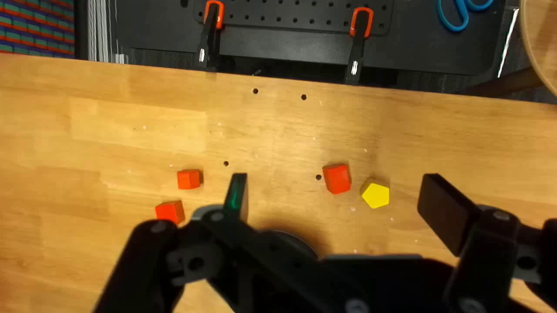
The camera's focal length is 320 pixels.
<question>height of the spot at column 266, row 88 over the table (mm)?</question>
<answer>0</answer>
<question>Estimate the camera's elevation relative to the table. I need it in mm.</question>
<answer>517</answer>
